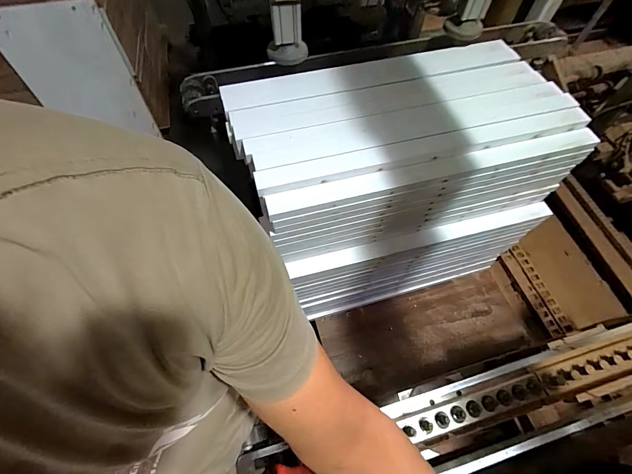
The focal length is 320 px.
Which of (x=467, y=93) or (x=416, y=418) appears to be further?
(x=467, y=93)

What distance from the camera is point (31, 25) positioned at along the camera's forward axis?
132.2cm

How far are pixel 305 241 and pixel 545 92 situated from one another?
0.665m

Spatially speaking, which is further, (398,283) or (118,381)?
(398,283)

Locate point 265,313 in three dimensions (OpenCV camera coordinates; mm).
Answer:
(-32, 49, 204)

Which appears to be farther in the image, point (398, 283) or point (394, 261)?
point (398, 283)

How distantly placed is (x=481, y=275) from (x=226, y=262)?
3.984 ft

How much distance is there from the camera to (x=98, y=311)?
0.482ft

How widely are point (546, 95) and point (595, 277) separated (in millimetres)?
1262

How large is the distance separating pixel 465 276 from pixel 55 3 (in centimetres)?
192.5

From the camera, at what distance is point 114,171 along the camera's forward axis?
0.144 meters

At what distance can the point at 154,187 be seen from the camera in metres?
0.154

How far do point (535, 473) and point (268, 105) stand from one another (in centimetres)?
111.2

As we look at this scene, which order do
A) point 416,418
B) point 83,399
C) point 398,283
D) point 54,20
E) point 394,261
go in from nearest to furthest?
point 83,399 → point 416,418 → point 394,261 → point 398,283 → point 54,20

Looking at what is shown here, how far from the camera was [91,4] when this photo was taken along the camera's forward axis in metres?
1.288

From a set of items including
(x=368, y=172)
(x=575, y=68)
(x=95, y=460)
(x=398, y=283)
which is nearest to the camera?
(x=95, y=460)

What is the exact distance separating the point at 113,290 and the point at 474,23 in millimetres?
1007

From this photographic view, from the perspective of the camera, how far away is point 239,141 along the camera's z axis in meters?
0.688

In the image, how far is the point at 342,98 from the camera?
2.472 feet

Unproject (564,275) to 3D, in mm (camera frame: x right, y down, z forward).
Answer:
(1273, 196, 1627)

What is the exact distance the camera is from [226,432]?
377 millimetres

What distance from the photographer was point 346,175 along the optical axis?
662mm

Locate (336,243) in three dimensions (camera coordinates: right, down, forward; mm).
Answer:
(52, 17, 805)
